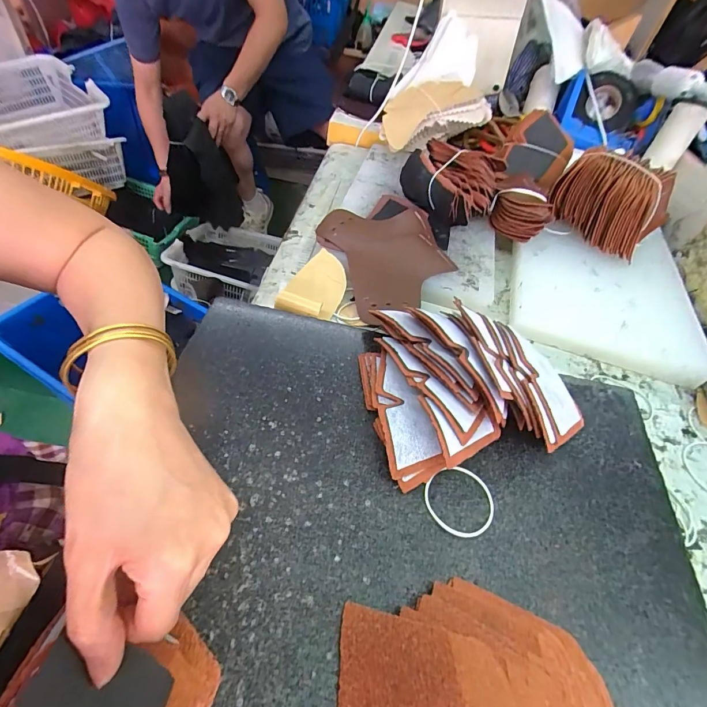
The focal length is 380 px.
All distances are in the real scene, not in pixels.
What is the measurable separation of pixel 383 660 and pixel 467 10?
0.70 meters

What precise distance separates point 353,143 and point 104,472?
609mm

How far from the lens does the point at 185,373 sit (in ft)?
0.98

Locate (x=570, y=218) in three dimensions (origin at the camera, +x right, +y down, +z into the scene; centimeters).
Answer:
(26.1, -16.2, 45.9)

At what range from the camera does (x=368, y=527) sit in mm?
250

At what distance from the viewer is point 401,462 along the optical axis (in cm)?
26.3

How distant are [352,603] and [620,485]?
0.22m

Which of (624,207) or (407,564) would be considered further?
(624,207)

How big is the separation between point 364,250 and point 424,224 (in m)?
0.08

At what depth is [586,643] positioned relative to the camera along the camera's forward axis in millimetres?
223

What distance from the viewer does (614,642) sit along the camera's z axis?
0.23 meters

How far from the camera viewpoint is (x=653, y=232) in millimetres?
479

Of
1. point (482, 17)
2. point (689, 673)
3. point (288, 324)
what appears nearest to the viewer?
point (689, 673)

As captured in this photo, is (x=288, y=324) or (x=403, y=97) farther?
(x=403, y=97)

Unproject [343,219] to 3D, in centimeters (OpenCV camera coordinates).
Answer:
(-1.2, -15.6, 44.2)

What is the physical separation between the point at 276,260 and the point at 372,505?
29.5 centimetres

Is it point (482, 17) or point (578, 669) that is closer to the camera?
point (578, 669)

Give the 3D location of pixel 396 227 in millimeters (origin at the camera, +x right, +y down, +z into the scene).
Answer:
(49, -145, 437)

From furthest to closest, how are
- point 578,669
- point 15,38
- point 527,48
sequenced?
1. point 15,38
2. point 527,48
3. point 578,669

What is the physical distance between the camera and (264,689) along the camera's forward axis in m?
0.20

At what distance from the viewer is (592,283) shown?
419 millimetres

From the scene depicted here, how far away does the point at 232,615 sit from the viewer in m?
0.21

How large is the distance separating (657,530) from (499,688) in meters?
0.17
